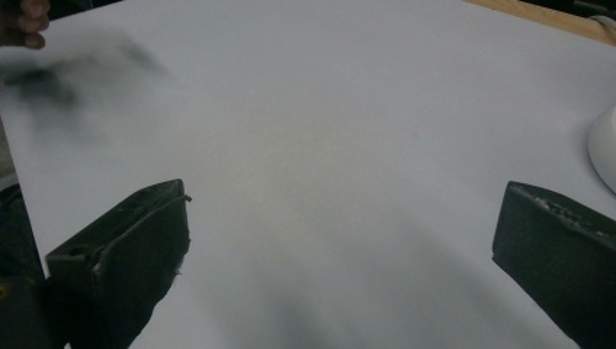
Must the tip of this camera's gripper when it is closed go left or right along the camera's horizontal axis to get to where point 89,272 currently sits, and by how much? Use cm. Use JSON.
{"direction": "left", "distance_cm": 4.6}

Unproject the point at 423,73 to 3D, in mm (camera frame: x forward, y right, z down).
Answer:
(303, 112, -97)

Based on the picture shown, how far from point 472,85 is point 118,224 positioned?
0.307 m

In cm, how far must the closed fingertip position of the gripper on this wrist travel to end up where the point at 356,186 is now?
11.1

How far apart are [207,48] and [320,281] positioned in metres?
0.295

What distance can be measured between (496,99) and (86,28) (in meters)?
0.482

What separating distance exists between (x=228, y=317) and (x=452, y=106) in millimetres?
237

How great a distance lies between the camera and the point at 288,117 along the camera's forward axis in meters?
0.272

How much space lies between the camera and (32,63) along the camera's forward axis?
35.3 cm

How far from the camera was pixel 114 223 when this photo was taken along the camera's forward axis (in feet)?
0.214

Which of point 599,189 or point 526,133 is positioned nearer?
point 599,189

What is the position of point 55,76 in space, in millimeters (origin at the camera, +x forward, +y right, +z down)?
(335, -269, -105)

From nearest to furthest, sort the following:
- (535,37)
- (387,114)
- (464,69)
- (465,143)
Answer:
(465,143) < (387,114) < (464,69) < (535,37)

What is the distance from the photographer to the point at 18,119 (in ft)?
0.951

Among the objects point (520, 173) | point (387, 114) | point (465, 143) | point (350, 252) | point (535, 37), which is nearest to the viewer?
point (350, 252)

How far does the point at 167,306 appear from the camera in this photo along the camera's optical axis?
0.174 m

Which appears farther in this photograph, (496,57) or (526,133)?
(496,57)

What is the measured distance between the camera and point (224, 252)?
19.3cm

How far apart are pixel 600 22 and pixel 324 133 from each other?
0.394 meters

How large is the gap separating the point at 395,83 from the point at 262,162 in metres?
0.149

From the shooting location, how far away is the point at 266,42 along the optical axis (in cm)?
35.7

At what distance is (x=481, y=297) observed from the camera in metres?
0.168

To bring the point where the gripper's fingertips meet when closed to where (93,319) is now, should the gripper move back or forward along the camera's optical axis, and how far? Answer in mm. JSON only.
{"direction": "back", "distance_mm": 56}

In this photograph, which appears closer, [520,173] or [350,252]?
[350,252]

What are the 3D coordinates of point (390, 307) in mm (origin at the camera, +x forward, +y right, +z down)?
(167, 44, 71)

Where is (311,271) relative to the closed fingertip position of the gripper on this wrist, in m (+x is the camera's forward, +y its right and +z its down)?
(0.070, -0.006, 0.050)

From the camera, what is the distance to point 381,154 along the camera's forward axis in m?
0.238
